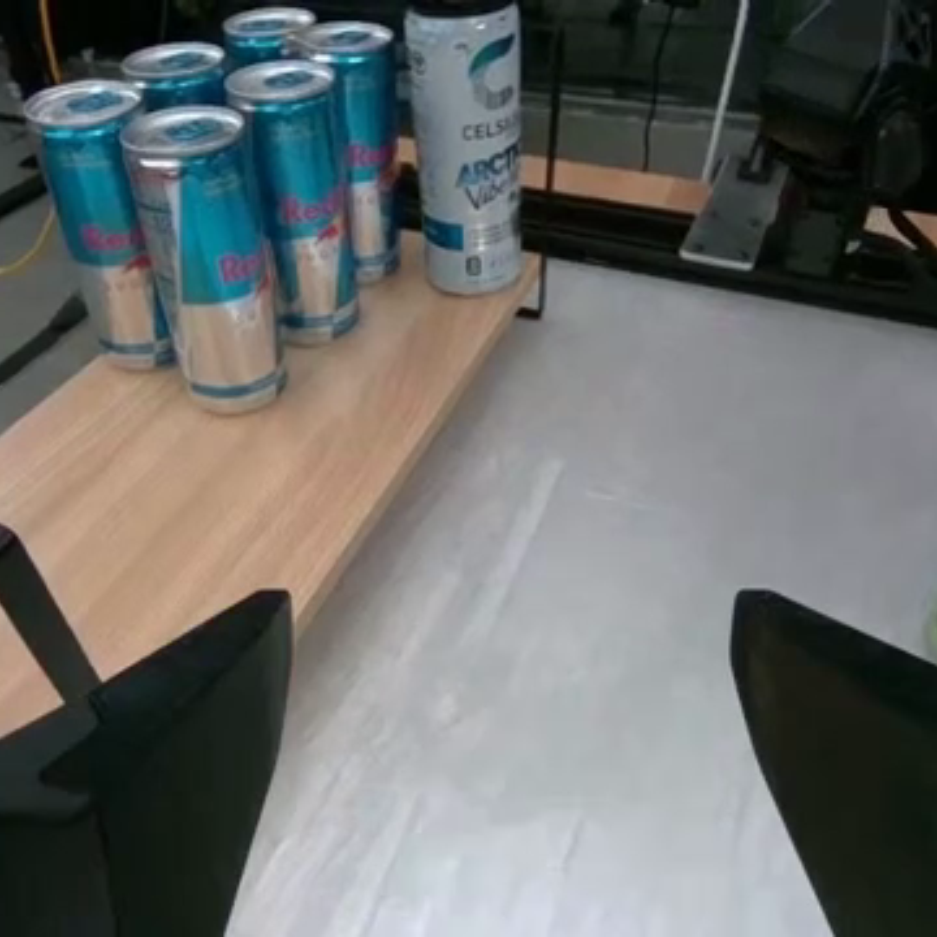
On the horizontal interval spanning the centers of the white can seen at (464, 230) and the white-and-blue can seen at (76, 113), which end, left or right, is the white-and-blue can seen at (76, 113) at?
left
Which direction, right or left, is a sideways-moving arm going if it passes over the white-and-blue can seen at (76, 113) before the white can seen at (464, 230)?
right
